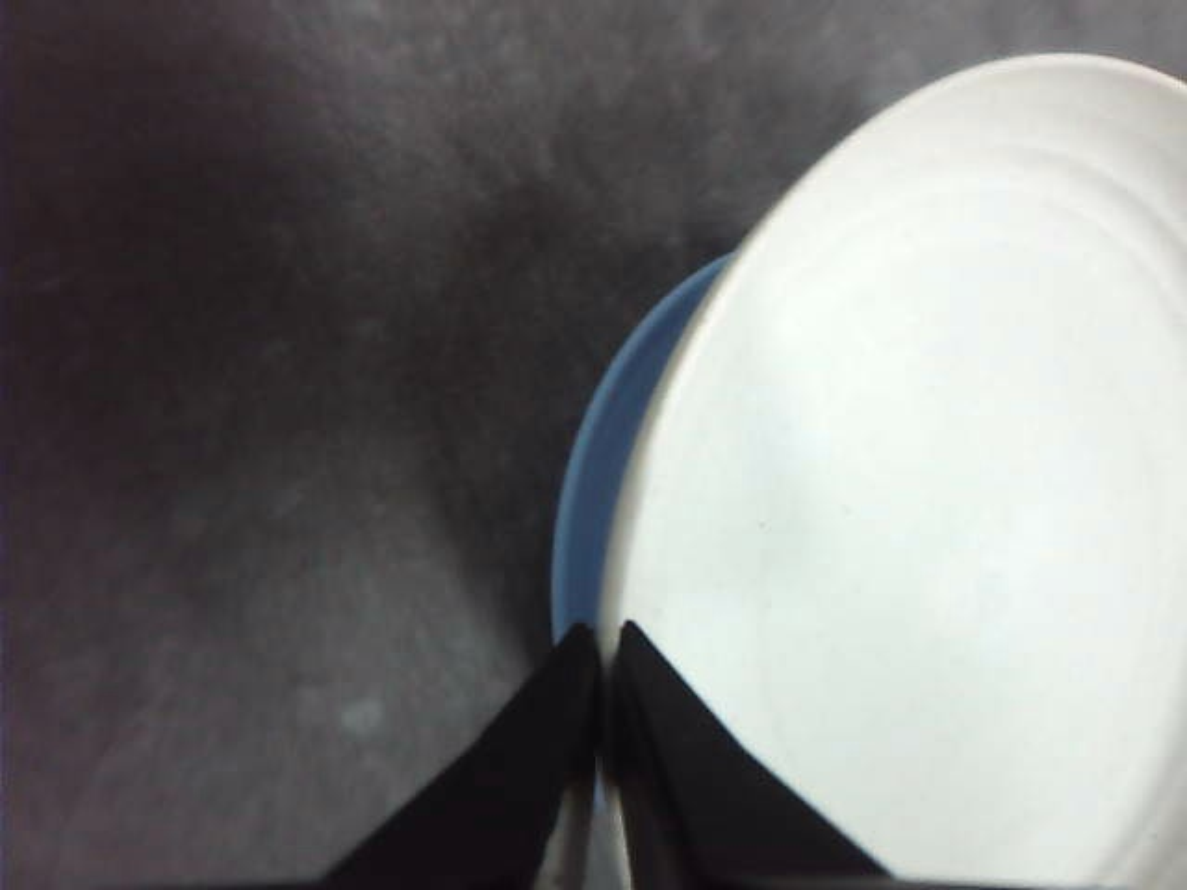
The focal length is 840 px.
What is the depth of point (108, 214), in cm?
18.6
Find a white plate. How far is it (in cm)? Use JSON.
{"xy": [900, 527], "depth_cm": 15.8}
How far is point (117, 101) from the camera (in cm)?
19.0
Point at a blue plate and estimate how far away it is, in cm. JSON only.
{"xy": [599, 455], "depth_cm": 21.0}
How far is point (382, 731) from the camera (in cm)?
19.6
